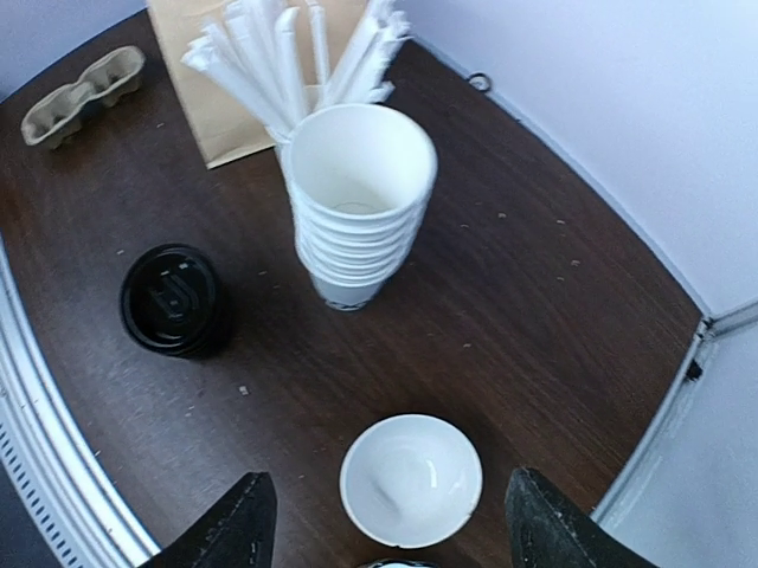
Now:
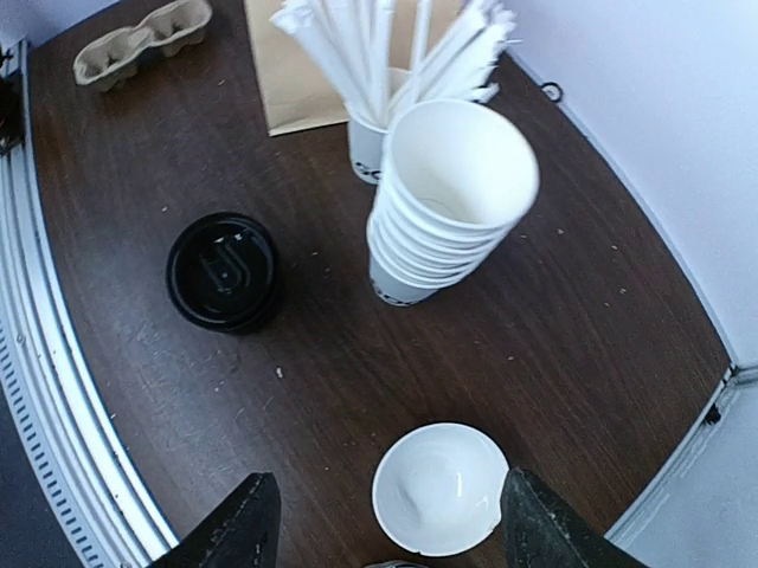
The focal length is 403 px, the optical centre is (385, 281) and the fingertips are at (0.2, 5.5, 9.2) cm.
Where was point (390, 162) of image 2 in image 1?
[293, 175]
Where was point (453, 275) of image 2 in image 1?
[384, 266]
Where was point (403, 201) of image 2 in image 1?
[310, 209]
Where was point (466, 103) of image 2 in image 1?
[358, 105]
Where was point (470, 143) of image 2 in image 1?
[370, 142]
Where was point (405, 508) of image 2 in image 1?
[382, 505]
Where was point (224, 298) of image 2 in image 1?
[176, 324]
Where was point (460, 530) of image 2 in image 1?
[440, 518]
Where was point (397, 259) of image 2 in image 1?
[326, 264]
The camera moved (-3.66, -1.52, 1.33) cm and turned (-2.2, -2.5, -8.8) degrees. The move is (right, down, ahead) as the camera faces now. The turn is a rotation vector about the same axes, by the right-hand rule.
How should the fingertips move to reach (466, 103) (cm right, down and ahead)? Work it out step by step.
Match in image 1: (358, 105)
Lens distortion: too large to triangulate
Depth by eye ≈ 22.4 cm
Right of the camera ≈ 4.9 cm
Down from the camera ≈ -10.8 cm
From the fingertips = (right, down, depth) - fingertips = (4.9, -10.8, 22.4) - (0.2, 5.5, 9.2) = (4.7, -16.3, 13.2) cm
Between the fingers? no
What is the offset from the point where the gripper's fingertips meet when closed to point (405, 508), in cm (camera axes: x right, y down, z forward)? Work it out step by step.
Match in image 1: (382, 505)
Lens distortion: too large to triangulate
Depth by eye ≈ 31.7 cm
Right of the camera ≈ 1.8 cm
Down from the camera ≈ 20.1 cm
From the fingertips = (right, down, depth) - fingertips = (1.8, 20.1, 31.7) - (0.2, 5.5, 9.2) = (1.6, 14.6, 22.5) cm
Between the fingers? no
